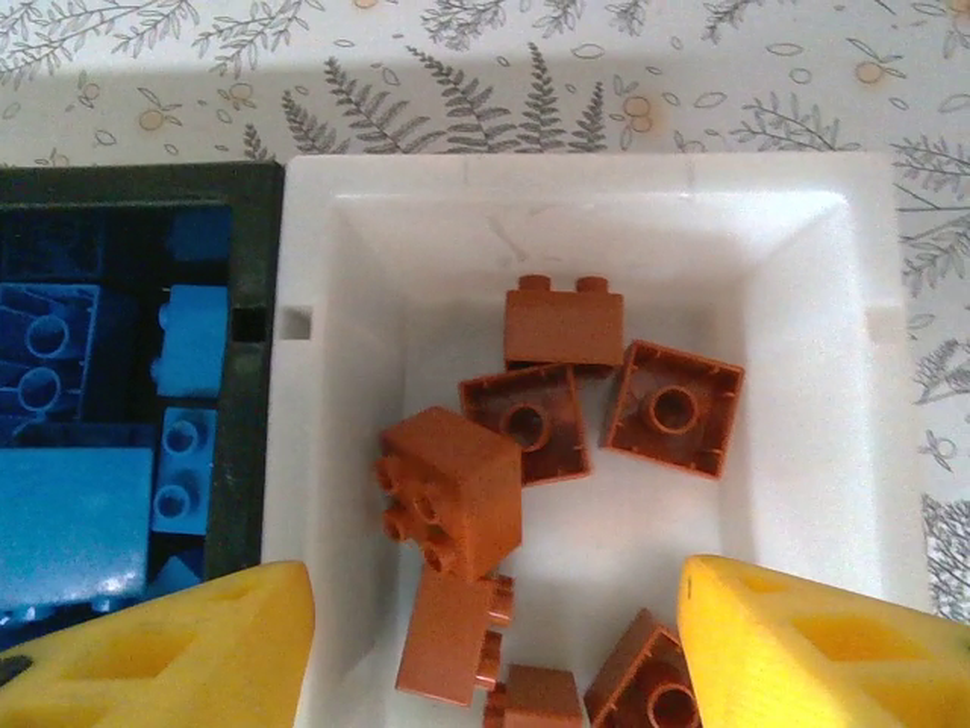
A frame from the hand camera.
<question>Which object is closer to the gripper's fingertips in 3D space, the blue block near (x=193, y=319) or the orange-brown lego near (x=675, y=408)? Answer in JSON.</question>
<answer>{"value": "orange-brown lego"}</answer>
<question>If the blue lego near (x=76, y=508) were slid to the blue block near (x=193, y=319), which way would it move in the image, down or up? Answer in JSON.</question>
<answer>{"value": "up"}</answer>
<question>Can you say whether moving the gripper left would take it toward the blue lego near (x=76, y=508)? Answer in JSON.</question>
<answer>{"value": true}</answer>
